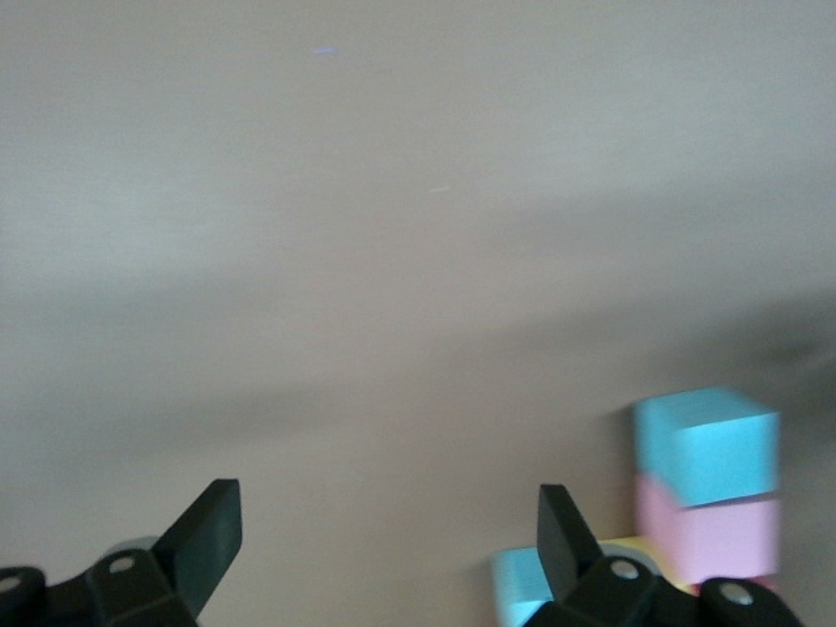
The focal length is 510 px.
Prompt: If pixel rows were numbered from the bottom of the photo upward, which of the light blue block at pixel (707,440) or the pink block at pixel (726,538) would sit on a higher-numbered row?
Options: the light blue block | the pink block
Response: the light blue block

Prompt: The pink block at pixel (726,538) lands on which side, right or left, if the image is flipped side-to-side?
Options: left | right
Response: left

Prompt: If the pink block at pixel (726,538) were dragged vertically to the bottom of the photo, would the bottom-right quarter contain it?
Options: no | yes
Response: yes

